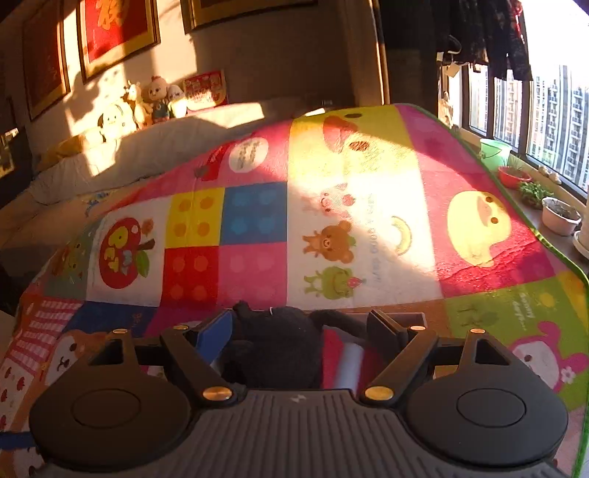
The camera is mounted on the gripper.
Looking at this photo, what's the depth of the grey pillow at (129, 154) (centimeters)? About 128.6 centimeters from the camera.
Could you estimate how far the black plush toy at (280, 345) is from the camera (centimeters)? Roughly 22.5 centimeters.
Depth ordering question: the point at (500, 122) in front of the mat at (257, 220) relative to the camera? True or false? False.
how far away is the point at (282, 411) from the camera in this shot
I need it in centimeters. It's roughly 5.2 centimeters from the lens.
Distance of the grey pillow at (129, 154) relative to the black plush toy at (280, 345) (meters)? Looks like 1.555 meters.
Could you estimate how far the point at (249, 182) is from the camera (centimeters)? About 42.3 centimeters from the camera.
